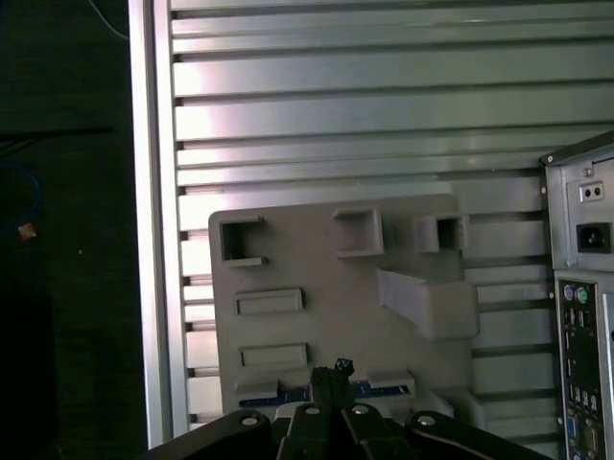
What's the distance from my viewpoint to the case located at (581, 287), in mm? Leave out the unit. 295
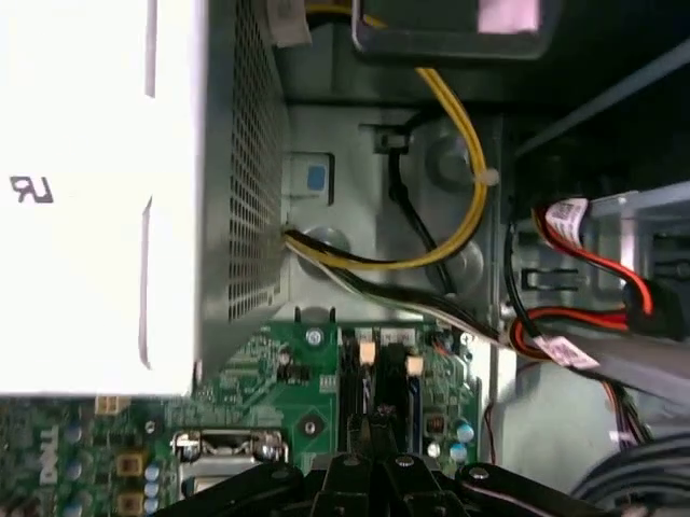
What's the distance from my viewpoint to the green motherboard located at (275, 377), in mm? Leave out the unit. 203
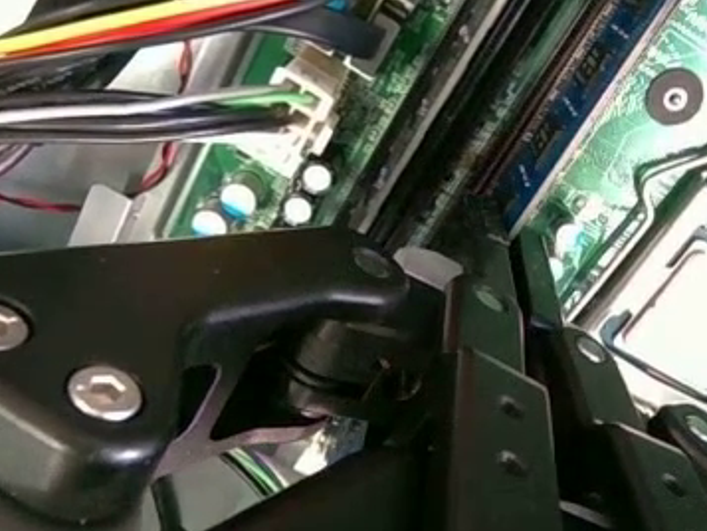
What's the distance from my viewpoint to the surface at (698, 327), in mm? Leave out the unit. 178
